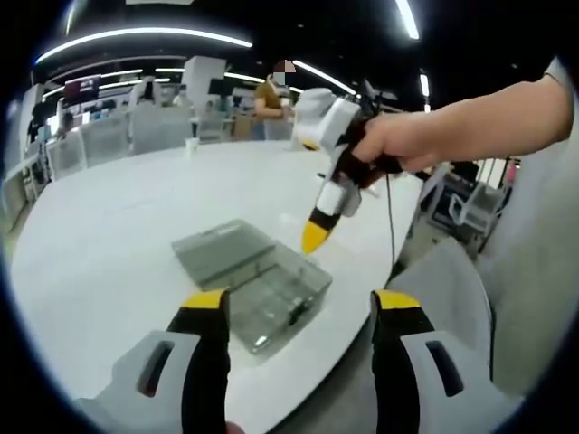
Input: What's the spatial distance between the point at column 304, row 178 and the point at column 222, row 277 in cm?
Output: 60.1 centimetres
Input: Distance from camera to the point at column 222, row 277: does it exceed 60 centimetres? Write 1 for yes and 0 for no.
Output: 0
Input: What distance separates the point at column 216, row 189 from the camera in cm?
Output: 56.2 centimetres
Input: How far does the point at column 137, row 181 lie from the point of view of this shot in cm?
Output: 50.6 centimetres
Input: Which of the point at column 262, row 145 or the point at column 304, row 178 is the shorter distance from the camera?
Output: the point at column 304, row 178
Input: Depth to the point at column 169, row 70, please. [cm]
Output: 306.0 centimetres
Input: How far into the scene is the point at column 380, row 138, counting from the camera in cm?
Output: 17.7 centimetres
